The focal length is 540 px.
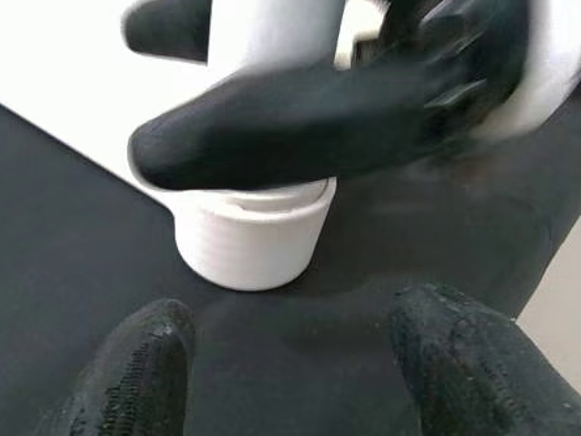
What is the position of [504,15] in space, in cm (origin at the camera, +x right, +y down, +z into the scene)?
(4.3, -4.1, 11.3)

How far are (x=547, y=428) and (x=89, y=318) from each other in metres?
0.148

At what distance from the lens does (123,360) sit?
72 millimetres

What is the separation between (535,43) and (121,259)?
149 mm

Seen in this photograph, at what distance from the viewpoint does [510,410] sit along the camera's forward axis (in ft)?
0.210

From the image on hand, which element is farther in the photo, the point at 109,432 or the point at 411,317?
the point at 411,317

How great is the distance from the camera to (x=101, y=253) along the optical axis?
19.5cm

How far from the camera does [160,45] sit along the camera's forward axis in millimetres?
192

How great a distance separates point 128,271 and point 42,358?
4.4 centimetres

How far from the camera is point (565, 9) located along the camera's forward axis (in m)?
0.111

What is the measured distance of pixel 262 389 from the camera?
0.163 meters

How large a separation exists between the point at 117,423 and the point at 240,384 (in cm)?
10.5

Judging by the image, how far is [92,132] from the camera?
24.9cm

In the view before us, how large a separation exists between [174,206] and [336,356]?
8.6cm

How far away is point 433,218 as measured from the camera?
0.251 meters

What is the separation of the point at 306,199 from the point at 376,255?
57mm

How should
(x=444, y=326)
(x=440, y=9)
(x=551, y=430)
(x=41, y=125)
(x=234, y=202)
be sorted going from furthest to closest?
(x=41, y=125)
(x=234, y=202)
(x=440, y=9)
(x=444, y=326)
(x=551, y=430)

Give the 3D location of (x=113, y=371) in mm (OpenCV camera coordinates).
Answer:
(-24, 21, 70)

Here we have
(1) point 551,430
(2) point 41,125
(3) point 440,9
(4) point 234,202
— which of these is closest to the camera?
(1) point 551,430

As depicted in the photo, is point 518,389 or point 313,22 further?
point 313,22

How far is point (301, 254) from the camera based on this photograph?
196 mm

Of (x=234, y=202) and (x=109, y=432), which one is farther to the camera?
(x=234, y=202)

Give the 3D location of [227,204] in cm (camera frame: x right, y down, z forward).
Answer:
(-2.1, -0.4, 17.3)
